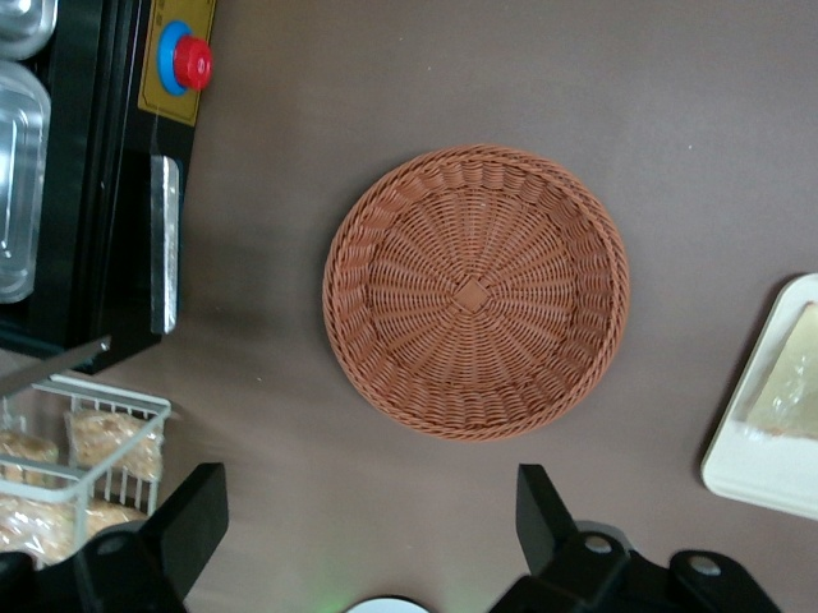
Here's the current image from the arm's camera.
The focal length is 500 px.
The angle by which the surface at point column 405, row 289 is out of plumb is 88 degrees.
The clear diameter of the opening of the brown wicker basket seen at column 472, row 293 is 0.28 meters.
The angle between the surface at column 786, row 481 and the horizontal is 1 degree.
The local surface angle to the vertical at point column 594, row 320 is 26 degrees.
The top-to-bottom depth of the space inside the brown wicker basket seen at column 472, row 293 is 0.04 meters.
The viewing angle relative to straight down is 14 degrees.
